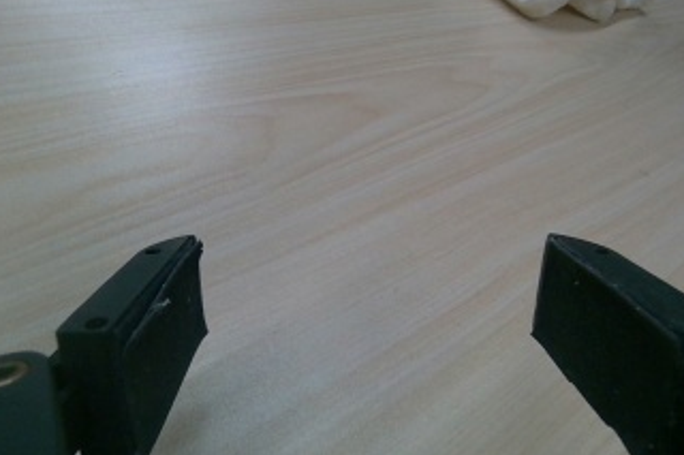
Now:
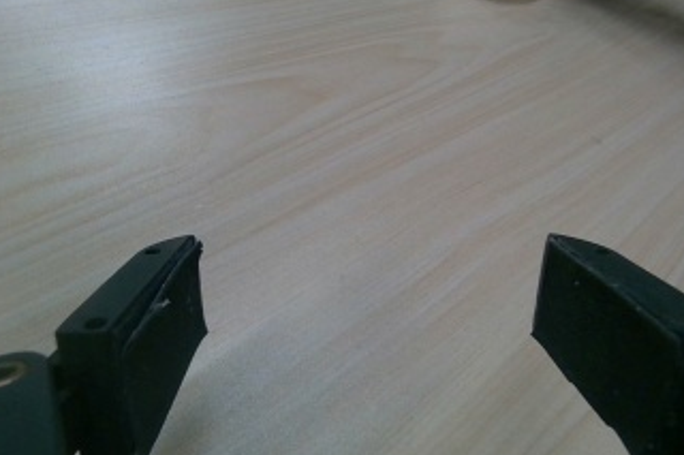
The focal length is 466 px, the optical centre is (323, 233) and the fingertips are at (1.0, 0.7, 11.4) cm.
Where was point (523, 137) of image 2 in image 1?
[573, 165]
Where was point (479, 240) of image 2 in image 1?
[527, 263]
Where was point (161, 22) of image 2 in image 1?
[227, 33]
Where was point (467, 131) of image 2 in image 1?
[517, 155]
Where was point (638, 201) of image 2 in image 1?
out of view
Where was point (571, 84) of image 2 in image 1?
[621, 115]
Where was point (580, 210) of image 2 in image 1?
[628, 241]
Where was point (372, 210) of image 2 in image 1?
[424, 227]
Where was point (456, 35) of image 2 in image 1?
[508, 61]
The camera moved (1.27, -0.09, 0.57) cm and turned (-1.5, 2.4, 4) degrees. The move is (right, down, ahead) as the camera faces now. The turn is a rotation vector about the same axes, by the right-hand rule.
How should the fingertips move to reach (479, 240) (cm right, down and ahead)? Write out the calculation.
Match in image 1: (527, 263)
Lens distortion: small
Corrected for the turn = (527, 263) rotated by (1.5, -2.4, -4) degrees = (505, 237)
Shift in x = 505 - 479 = 26 px
Pixels from centre = 505 - 323 = 182 px
Depth = (focal length * move right - pixels from centre * move ahead) / shift = (466 * 1.27 - 182 * 0.57) / 26 = (591.82 - 103.74) / 26 = 488.08 / 26 = 18.8 cm
Right of the camera = (x - centre x) * depth / focal length = (479 - 323) * 18.8 / 466 = 6.3 cm
Down from the camera = (y - centre y) * depth / focal length = (240 - 233) * 18.8 / 466 = 0.3 cm
Offset = (right, down, depth) - fingertips = (6.3, 0.3, 18.8) - (1.0, 0.7, 11.4) = (5.3, -0.4, 7.4) cm
Between the fingers? no
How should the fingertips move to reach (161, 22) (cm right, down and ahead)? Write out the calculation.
Match in image 1: (227, 33)
Lens distortion: small
Corrected for the turn = (227, 33) rotated by (1.5, -2.4, -4) degrees = (191, 24)
Shift in x = 191 - 161 = 30 px
Pixels from centre = 191 - 323 = -132 px
Depth = (focal length * move right - pixels from centre * move ahead) / shift = (466 * 1.27 - (-132) * 0.57) / 30 = (591.82 - (-75.24)) / 30 = 667.06 / 30 = 22.2 cm
Right of the camera ~ -7.8 cm
Down from the camera ~ -10.2 cm
Offset = (right, down, depth) - fingertips = (-7.8, -10.2, 22.2) - (1.0, 0.7, 11.4) = (-8.8, -10.9, 10.8) cm
Between the fingers? no
